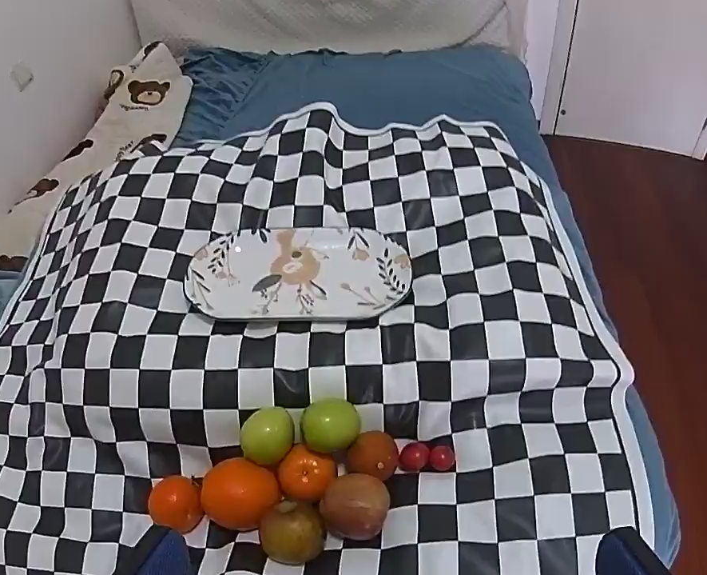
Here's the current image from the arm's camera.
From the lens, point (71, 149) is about 1414mm away.
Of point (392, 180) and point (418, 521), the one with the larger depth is point (392, 180).
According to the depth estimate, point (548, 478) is 414mm from the camera.
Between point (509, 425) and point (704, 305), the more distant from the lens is point (704, 305).
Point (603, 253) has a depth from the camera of 1567mm.
